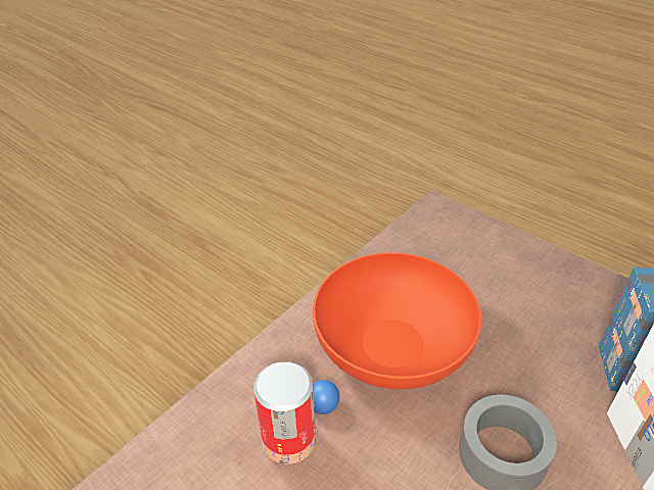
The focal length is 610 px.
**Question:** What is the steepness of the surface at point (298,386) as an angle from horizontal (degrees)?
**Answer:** approx. 0°

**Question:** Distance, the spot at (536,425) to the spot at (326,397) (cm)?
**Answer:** approx. 25 centimetres

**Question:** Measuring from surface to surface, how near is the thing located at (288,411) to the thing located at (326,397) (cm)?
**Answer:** approx. 1 centimetre

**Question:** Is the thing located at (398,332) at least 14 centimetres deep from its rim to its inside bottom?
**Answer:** no

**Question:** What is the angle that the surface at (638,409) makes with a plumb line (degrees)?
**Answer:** approx. 0°

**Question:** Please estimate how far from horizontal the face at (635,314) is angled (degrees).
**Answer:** approx. 90°

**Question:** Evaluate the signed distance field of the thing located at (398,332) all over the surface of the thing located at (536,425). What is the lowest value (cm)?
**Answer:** approx. 5 centimetres

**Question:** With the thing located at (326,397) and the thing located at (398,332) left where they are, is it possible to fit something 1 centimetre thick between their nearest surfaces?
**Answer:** yes

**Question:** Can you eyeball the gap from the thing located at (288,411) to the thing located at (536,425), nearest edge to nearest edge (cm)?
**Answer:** approx. 18 centimetres

